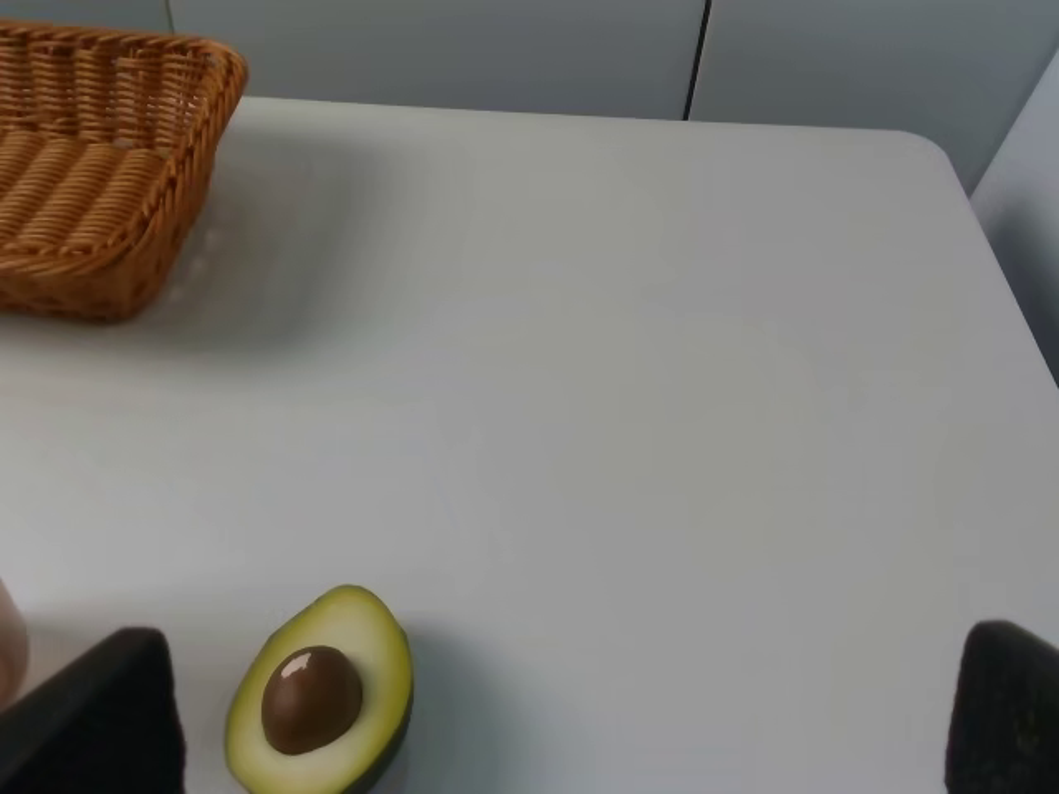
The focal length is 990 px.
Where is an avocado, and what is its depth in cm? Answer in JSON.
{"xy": [321, 703], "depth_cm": 33.7}
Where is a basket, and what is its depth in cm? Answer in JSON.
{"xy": [116, 116], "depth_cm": 57.8}
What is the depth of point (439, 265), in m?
0.553
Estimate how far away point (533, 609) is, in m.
0.417
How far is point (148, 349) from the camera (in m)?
0.500
